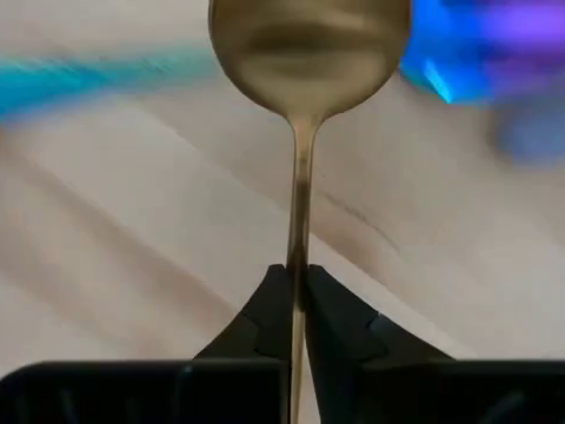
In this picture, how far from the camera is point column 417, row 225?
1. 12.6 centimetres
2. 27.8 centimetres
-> 1.
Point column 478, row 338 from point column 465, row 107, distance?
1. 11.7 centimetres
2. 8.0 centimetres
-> 2.
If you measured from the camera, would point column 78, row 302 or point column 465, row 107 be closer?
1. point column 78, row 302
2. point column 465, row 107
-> 2.
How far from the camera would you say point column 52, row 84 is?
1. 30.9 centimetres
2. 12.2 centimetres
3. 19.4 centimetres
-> 2.
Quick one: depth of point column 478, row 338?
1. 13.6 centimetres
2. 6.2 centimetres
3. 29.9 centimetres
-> 1.
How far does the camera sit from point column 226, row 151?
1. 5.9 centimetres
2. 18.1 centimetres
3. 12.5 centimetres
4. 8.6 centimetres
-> 3.
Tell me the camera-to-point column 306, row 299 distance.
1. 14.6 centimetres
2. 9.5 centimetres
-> 2.
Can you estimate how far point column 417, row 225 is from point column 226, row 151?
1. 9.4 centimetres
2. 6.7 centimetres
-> 2.
